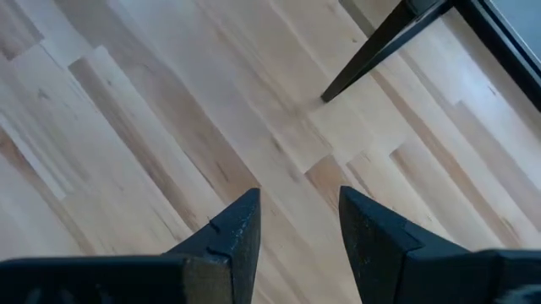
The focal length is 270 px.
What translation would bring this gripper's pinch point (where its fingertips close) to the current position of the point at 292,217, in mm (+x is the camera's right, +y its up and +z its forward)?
(9, -53, 190)

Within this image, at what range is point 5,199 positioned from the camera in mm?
278

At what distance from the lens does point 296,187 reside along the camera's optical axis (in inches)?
11.90

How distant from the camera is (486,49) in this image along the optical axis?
0.332 metres

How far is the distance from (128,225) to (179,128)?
115mm

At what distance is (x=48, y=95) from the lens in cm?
29.0

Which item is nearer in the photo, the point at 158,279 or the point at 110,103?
the point at 158,279

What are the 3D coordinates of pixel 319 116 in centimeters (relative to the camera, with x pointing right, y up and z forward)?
(5.1, 4.0, 31.1)

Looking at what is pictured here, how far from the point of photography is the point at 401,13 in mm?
138

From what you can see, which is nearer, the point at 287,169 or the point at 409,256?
the point at 409,256

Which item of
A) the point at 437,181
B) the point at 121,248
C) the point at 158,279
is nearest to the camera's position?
the point at 158,279

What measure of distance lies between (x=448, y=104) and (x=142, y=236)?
14.84 inches

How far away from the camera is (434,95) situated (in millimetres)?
323

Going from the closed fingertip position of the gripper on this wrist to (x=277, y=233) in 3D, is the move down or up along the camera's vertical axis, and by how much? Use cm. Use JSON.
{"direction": "down", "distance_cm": 7.0}

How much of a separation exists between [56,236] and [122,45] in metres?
0.213

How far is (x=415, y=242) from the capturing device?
63mm

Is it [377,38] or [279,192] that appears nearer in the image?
[377,38]

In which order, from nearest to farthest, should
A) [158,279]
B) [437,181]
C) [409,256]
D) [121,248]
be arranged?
[158,279] < [409,256] < [121,248] < [437,181]

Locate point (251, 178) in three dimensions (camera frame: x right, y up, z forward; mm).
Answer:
(-26, -29, 299)

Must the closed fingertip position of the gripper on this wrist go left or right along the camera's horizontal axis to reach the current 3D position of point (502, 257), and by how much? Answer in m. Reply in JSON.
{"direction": "right", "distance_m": 0.022}

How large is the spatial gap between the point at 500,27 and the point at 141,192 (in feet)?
1.479

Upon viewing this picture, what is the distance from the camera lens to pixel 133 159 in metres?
0.291

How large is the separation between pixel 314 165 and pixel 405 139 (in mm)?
112

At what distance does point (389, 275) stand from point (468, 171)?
320 mm

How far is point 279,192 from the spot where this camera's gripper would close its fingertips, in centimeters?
19.3

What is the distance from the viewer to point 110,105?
0.294m

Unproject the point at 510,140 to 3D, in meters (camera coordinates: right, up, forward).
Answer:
(0.283, 0.014, 0.326)
